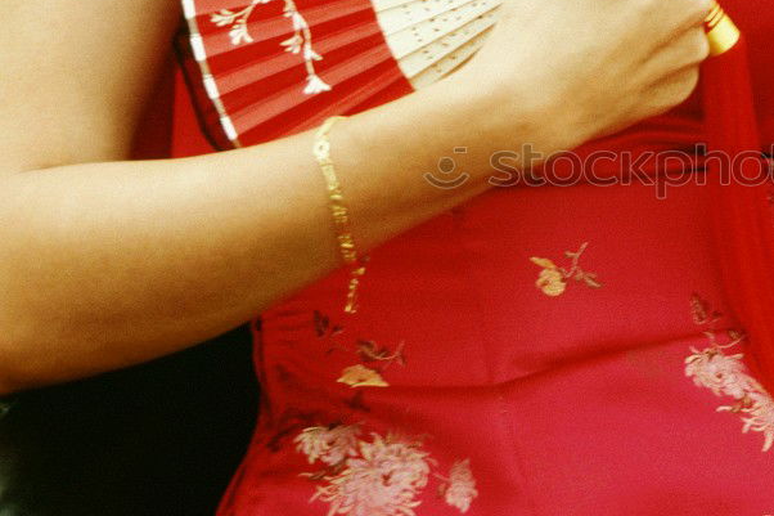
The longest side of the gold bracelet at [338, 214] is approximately 7.4 centimetres.
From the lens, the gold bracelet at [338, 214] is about 81.6 centimetres away.
